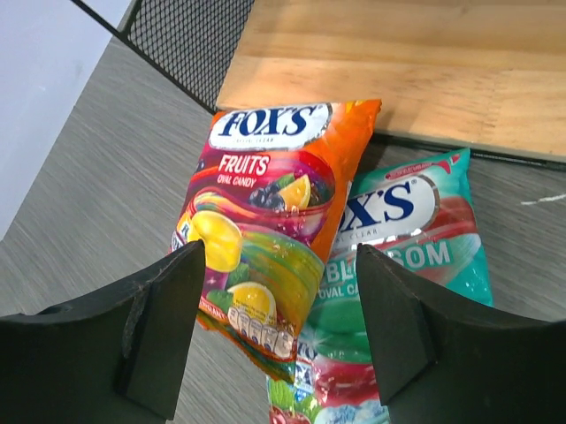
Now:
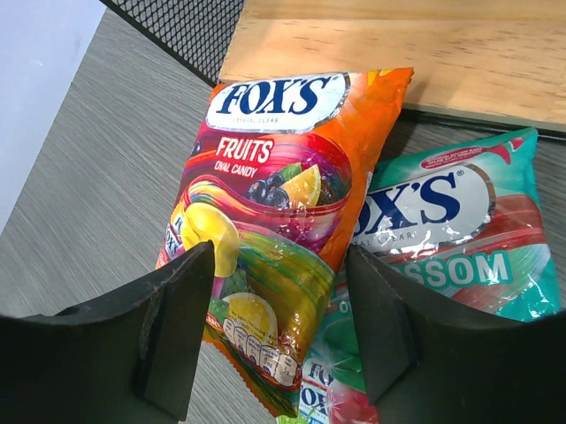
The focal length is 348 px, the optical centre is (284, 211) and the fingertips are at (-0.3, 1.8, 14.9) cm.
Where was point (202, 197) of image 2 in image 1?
[207, 205]
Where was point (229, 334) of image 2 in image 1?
[233, 320]
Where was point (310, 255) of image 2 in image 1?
[303, 248]
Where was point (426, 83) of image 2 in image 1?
[392, 112]
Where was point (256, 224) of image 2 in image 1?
[256, 225]
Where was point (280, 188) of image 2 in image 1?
[277, 194]
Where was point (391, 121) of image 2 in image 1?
[365, 141]
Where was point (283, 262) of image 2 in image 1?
[280, 254]
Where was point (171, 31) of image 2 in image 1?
[172, 62]
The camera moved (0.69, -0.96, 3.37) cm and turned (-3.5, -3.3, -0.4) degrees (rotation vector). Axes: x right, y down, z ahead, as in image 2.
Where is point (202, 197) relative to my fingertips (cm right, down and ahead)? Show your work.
In image 1: (207, 205)
Lens distortion: small
With the camera's turn undone = (207, 205) rotated by (3.5, 3.3, 0.4) degrees = (228, 183)
Shift in x = 228 - 202 = 26 px
Pixels from centre = 228 - 284 = -56 px
Depth = (focal length · move right - pixels from centre · move ahead) / shift = (348 · 0.69 - (-56) · 3.37) / 26 = (240.12 - (-188.72)) / 26 = 428.84 / 26 = 16.5 cm
Right of the camera = (x - centre x) · depth / focal length = (202 - 284) · 16.5 / 348 = -3.9 cm
Down from the camera = (y - centre y) · depth / focal length = (197 - 211) · 16.5 / 348 = -0.7 cm
Offset = (right, down, depth) - fingertips = (-3.9, -0.7, 16.5) - (-0.3, 1.8, 14.9) = (-3.6, -2.5, 1.6) cm
Is that point where the fingertips would close? no
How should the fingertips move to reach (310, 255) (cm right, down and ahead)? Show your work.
In image 1: (303, 248)
Lens distortion: small
With the camera's turn undone = (303, 248) rotated by (3.5, 3.3, 0.4) degrees = (323, 227)
Shift in y = 227 - 255 = -28 px
Pixels from centre = 227 - 211 = 16 px
Depth = (focal length · move down - pixels from centre · move ahead) / shift = (348 · (-0.96) - 16 · 3.37) / (-28) = (-334.08 - 53.92) / (-28) = -388 / (-28) = 13.9 cm
Right of the camera = (x - centre x) · depth / focal length = (310 - 284) · 13.9 / 348 = 1.0 cm
Down from the camera = (y - centre y) · depth / focal length = (255 - 211) · 13.9 / 348 = 1.8 cm
Offset = (right, down, depth) - fingertips = (1.0, 1.8, 13.9) - (-0.3, 1.8, 14.9) = (1.3, 0.0, -1.0) cm
Is that point where the fingertips would close? yes
